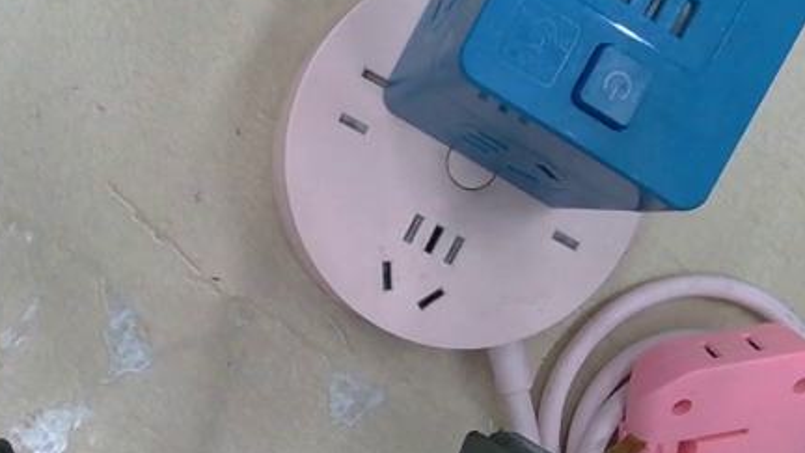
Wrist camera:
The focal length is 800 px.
From the camera's view, which side of the pink plug, right or left, is nearer to the gripper?
=> left
If the gripper needs to reach the pink plug, does it go left or right from the camera's viewpoint?
=> right
